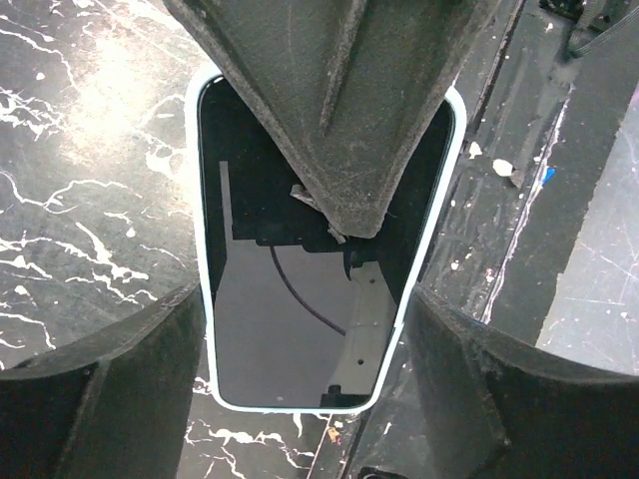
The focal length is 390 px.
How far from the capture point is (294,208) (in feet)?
0.41

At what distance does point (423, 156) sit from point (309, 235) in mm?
45

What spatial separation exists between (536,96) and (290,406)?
31.2 cm

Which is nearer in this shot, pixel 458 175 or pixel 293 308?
pixel 293 308

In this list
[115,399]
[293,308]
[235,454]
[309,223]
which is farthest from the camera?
[235,454]

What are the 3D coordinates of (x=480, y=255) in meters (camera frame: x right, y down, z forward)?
(0.142, 0.011, 0.328)

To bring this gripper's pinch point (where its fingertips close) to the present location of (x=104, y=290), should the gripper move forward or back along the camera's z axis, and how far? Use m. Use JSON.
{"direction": "forward", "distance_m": 0.143}

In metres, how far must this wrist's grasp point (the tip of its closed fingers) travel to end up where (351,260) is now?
0.02

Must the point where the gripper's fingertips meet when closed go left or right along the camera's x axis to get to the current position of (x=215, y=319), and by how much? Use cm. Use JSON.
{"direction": "left", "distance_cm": 3.4}

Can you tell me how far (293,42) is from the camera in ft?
0.27

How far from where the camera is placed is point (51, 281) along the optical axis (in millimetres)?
287

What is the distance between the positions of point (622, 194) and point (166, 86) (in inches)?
15.23

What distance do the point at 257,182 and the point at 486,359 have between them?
77 millimetres

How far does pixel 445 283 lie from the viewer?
0.33 metres

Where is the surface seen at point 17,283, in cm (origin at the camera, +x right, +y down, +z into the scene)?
(-21.7, 3.0, 28.5)

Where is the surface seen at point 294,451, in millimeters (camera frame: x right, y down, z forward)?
(-15, 173, 322)

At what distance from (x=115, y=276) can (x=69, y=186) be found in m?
0.07

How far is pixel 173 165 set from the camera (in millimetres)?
290

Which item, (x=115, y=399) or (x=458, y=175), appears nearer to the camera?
(x=115, y=399)

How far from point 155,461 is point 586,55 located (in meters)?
0.41

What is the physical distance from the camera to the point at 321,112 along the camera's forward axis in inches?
3.56

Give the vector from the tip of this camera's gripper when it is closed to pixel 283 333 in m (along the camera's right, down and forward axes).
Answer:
(-0.010, 0.018, 0.005)

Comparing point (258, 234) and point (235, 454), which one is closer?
point (258, 234)

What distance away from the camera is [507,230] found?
32.8 cm

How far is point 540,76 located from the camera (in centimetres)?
31.9

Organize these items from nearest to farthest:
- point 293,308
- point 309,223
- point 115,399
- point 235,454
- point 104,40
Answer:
1. point 115,399
2. point 309,223
3. point 293,308
4. point 104,40
5. point 235,454

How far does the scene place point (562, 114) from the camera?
0.32 meters
